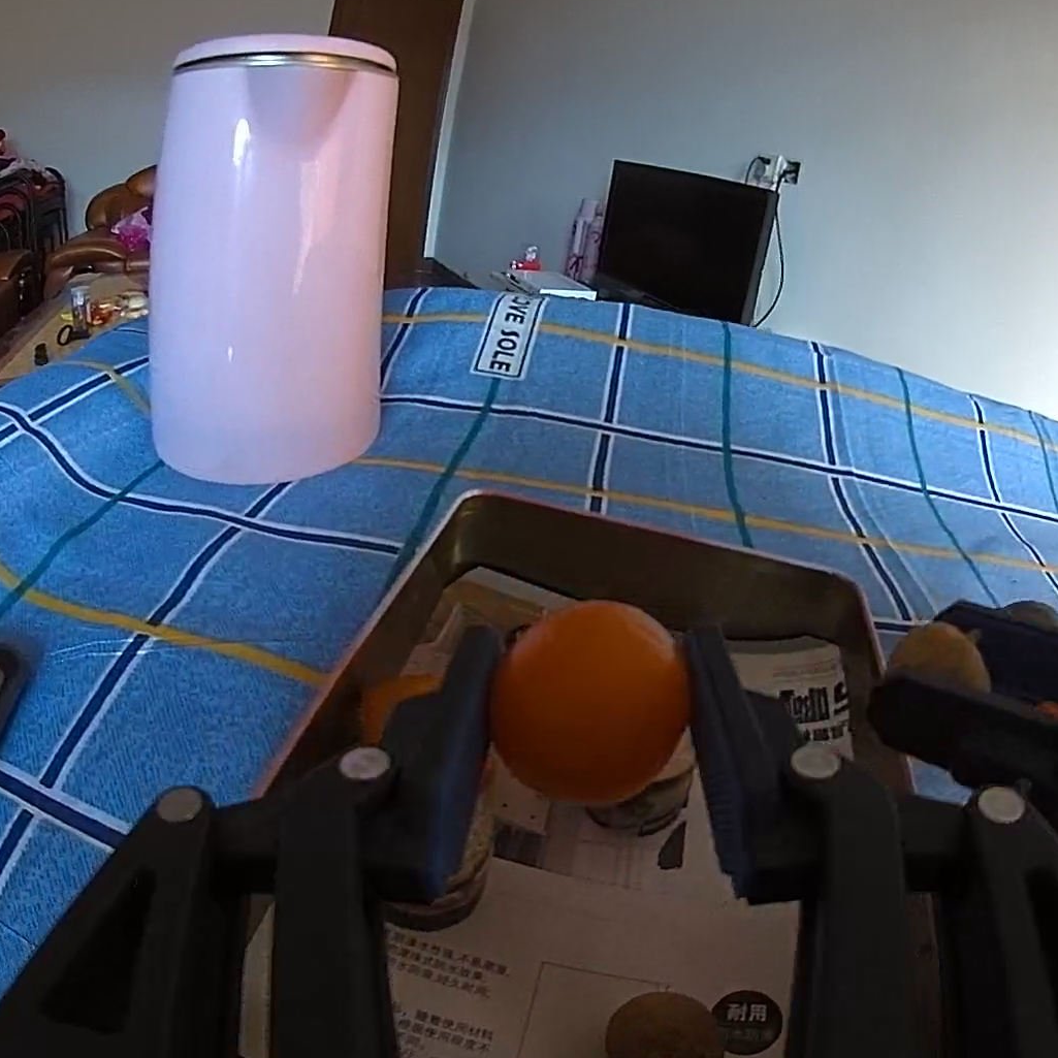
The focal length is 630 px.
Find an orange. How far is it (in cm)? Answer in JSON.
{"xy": [587, 712], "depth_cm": 9.6}
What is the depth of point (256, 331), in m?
0.256
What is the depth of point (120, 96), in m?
2.457
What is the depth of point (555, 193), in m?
2.741
